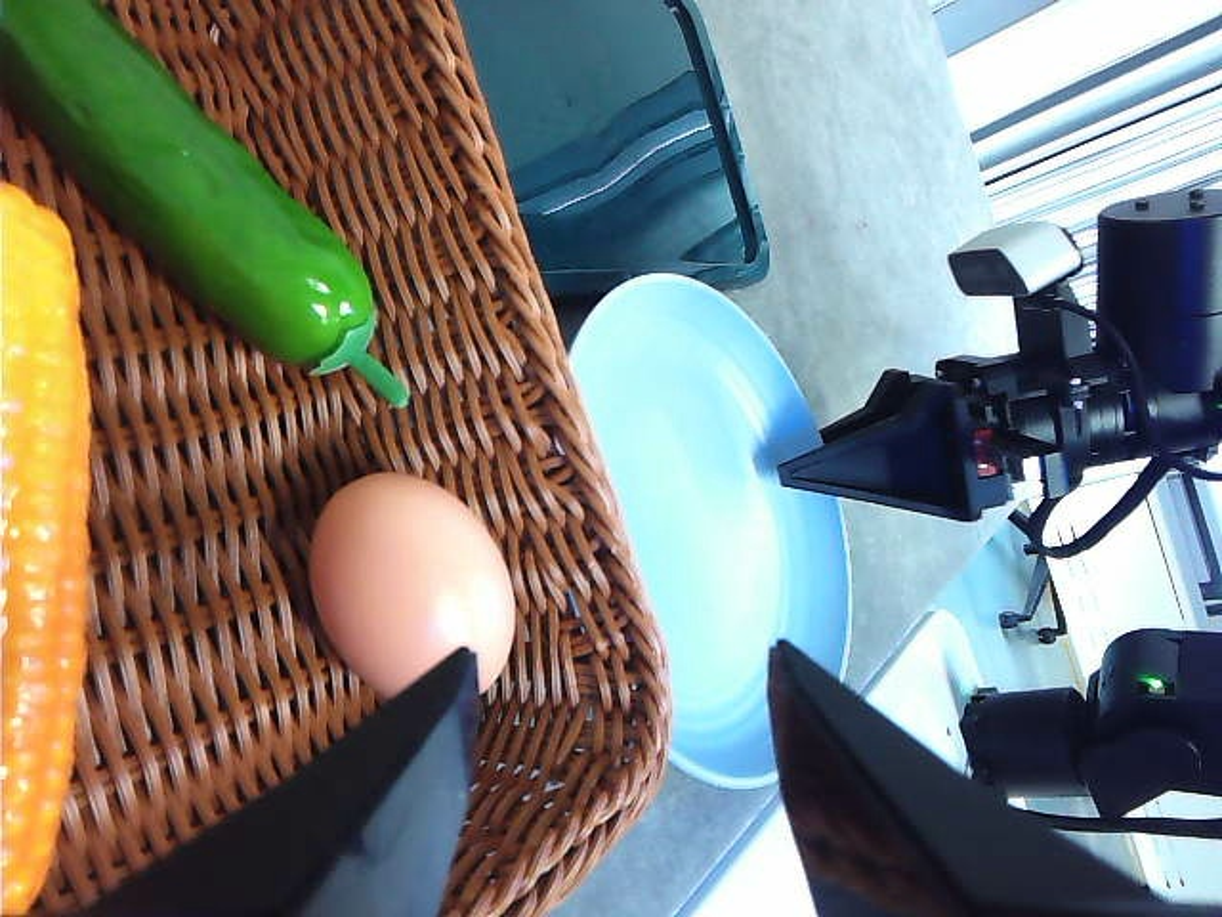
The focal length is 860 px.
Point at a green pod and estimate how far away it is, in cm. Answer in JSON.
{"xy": [176, 182], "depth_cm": 19.0}
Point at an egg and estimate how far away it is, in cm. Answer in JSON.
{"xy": [409, 574], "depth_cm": 20.3}
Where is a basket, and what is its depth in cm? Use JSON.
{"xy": [214, 692], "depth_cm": 19.8}
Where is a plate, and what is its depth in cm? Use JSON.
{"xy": [697, 409], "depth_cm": 39.4}
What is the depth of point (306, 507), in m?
0.228
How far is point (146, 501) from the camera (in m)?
0.196
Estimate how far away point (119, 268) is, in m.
0.202
